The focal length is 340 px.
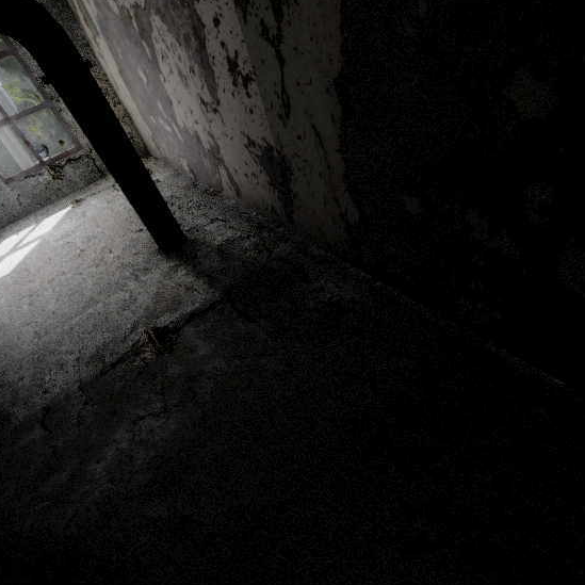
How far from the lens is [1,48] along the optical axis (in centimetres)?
3281

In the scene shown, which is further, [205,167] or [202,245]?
[205,167]

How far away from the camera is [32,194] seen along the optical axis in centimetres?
1089

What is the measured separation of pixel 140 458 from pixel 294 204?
4.24 m

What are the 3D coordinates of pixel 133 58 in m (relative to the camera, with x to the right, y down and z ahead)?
(-3.59, -5.29, 7.83)

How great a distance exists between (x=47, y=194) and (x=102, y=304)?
7299 millimetres

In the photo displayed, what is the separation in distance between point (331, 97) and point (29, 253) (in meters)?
9.05

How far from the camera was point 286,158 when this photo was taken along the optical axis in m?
5.07

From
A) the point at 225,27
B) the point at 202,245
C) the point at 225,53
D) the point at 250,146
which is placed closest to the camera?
the point at 225,27

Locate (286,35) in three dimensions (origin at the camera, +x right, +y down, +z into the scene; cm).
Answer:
(-7, -269, 365)

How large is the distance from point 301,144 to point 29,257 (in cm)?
807

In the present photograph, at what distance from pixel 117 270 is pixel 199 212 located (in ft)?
7.32

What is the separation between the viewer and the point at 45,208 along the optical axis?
11124 millimetres

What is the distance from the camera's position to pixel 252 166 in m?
6.17

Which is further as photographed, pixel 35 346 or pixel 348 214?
pixel 35 346

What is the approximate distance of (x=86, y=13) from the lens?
8.67 m

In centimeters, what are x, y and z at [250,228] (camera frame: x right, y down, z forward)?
(-85, -129, 693)

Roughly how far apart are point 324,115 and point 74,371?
16.8 feet

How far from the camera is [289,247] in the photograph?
612cm

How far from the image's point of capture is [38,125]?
37.2m

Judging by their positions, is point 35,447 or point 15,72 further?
point 15,72

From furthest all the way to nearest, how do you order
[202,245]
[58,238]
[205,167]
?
[58,238]
[205,167]
[202,245]

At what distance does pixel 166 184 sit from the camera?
9.83 m
